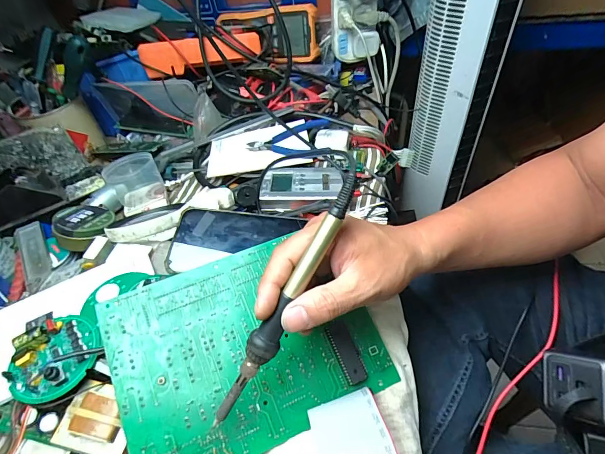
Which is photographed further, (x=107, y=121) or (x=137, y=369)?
(x=107, y=121)

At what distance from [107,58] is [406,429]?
2.046 ft

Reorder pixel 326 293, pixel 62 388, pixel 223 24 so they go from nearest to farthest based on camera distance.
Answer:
pixel 326 293 < pixel 62 388 < pixel 223 24

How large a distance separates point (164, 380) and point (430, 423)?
0.26 meters

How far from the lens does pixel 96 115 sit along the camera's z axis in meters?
0.59

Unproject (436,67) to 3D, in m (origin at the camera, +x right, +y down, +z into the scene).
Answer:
(0.251, -0.299, 0.665)

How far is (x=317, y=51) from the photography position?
61.3 cm

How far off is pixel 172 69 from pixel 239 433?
48.3 cm

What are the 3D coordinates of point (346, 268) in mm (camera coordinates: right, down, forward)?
(32, 30, 257)

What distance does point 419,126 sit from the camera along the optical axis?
2.534 ft

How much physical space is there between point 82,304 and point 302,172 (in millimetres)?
284

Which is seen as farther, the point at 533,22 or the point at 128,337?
the point at 533,22

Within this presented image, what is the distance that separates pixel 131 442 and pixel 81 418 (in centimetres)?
4.4

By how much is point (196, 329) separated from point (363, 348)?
0.15m

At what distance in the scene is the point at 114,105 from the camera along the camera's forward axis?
1.848ft

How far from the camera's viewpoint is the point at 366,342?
0.32m

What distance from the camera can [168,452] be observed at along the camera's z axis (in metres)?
0.27

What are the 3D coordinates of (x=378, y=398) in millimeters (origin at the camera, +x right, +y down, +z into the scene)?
(64, 144, 299)

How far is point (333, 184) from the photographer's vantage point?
1.461 feet

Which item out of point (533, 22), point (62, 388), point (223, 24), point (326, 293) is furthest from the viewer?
point (533, 22)

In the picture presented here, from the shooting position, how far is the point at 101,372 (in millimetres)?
296

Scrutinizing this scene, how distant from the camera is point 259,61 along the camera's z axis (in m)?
0.53
